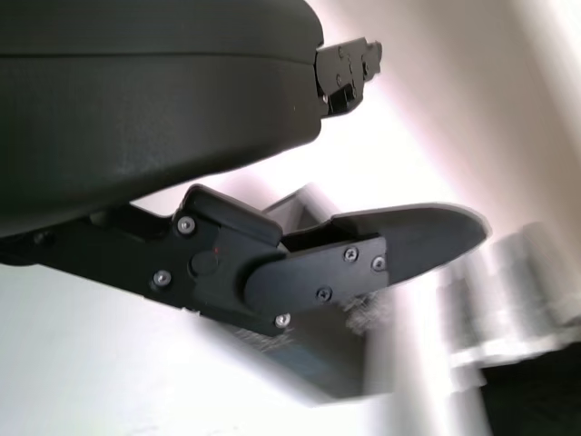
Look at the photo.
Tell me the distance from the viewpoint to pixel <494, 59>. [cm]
55.7
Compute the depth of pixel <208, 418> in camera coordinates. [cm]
15.1
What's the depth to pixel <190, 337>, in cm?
16.0
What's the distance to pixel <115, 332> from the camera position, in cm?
14.1
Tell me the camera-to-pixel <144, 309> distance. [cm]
15.2
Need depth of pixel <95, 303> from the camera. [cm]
14.0
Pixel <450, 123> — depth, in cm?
58.3
